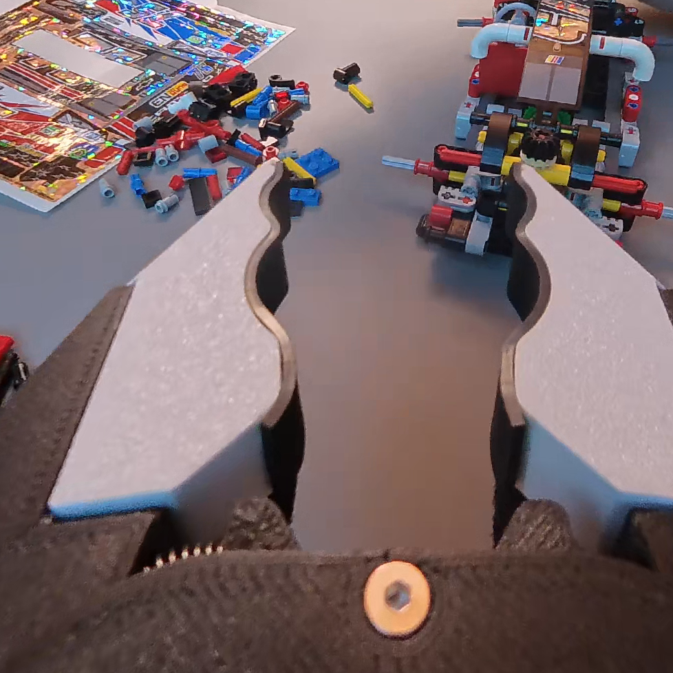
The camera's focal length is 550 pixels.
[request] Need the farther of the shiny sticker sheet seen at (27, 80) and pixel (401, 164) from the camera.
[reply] the shiny sticker sheet seen at (27, 80)
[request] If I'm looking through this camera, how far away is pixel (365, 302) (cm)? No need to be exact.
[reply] 22 cm
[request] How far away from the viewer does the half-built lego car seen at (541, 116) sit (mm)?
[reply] 187 mm
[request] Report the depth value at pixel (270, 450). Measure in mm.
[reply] 76 mm
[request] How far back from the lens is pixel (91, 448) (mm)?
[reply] 75 mm
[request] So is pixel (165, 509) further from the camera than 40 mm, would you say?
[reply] yes
